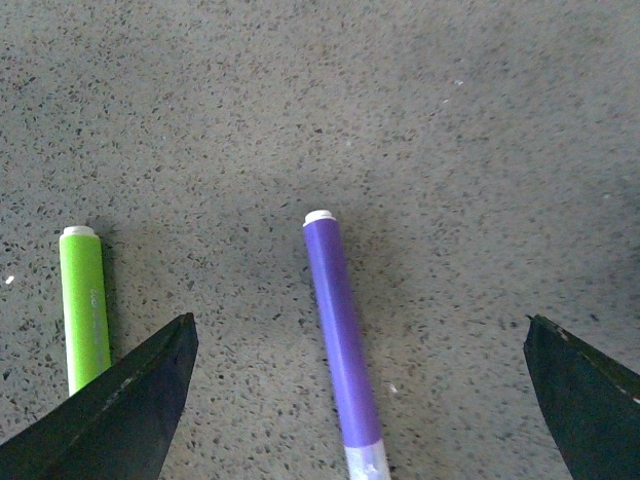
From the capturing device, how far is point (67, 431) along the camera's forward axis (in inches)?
2.42

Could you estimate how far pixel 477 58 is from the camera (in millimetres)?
229

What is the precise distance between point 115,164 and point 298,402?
139mm

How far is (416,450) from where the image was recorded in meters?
0.162

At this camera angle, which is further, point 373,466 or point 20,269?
point 20,269

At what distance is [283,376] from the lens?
0.168 m

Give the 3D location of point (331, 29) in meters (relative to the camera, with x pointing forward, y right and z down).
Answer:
(0.230, 0.006, -0.118)

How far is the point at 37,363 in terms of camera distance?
165 millimetres

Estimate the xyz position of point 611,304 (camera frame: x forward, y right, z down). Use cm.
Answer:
(18.6, 13.4, 3.0)

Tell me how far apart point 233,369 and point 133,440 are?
0.320 feet

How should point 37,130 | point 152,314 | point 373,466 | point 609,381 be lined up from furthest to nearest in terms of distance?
point 37,130
point 152,314
point 373,466
point 609,381

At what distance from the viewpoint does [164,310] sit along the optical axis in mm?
174

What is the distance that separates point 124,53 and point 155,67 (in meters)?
0.019

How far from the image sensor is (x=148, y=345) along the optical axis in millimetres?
84

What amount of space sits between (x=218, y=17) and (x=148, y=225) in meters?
0.127

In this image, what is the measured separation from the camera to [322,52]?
0.735 feet

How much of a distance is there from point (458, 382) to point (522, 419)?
0.097 ft

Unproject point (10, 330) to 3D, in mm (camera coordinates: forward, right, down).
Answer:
(169, -129, 38)

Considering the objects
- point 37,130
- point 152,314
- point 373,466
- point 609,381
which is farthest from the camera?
point 37,130

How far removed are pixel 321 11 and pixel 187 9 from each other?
0.247ft

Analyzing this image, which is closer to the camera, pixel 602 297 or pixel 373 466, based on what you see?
pixel 373 466

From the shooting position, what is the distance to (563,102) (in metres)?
0.222

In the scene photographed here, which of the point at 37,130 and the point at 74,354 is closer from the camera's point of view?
the point at 74,354
